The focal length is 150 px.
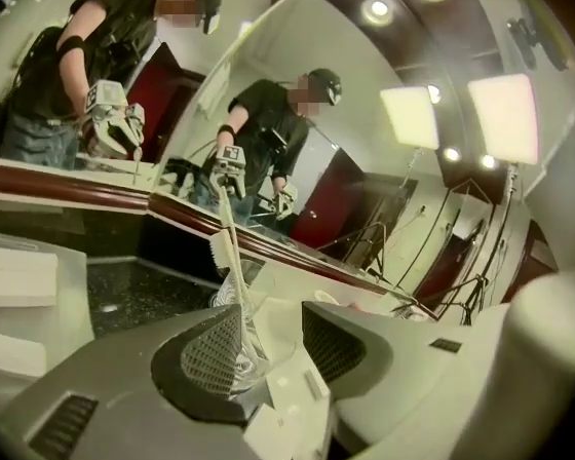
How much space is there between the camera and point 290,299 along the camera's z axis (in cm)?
37.8

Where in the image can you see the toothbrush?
(233,274)

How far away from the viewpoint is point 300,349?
10.10 inches

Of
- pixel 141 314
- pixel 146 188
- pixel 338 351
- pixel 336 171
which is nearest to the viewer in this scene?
pixel 338 351

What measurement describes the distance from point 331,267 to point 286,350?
0.231 meters

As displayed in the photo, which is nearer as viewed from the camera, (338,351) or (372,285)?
(338,351)

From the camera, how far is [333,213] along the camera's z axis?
200.1 centimetres

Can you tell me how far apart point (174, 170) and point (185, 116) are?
1331 mm

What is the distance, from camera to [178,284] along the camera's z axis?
22.5cm

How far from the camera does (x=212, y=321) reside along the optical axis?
2.58 inches

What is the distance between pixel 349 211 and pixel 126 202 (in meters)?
2.262

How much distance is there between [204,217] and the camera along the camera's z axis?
22.9cm

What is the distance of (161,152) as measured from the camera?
0.166m

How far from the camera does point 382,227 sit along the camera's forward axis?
90.5cm

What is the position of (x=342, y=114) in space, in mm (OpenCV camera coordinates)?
(630, -1249, 1433)

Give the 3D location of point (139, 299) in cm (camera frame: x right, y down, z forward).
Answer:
(-20.6, 10.2, 15.1)

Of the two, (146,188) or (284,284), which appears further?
(284,284)

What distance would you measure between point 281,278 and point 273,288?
3.1cm
